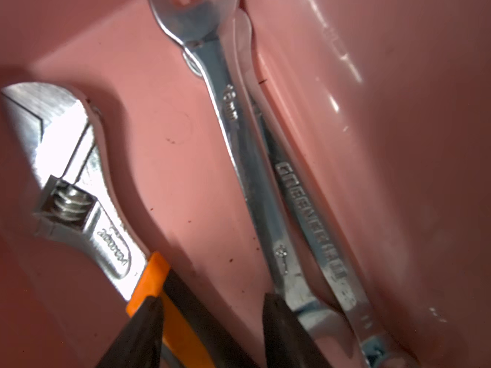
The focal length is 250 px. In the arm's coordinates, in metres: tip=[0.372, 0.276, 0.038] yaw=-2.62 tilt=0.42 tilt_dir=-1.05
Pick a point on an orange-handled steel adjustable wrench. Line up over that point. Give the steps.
Orange-handled steel adjustable wrench: at (80, 183)
Spot straight below the gripper: (216, 285)
Error right in the picture: about -0.054 m
Error up in the picture: about 0.044 m
Picture right, in the arm's axes = (cos(yaw), sin(yaw)) = (cos(-2.62), sin(-2.62)) = (-0.867, -0.498)
Picture up, in the arm's axes = (-sin(yaw), cos(yaw)) = (0.498, -0.867)
Move = error right * picture right + error up * picture up = -0.054 * (-0.867, -0.498) + 0.044 * (0.498, -0.867) = (0.069, -0.011) m
New position = tip + move = (0.372, 0.276) + (0.069, -0.011) = (0.441, 0.265) m
Distance to move = sqrt(0.069^2 + (-0.011)^2) = 0.070 m
Already lined up (within 0.02 m)? 0.070 >= 0.02, so no
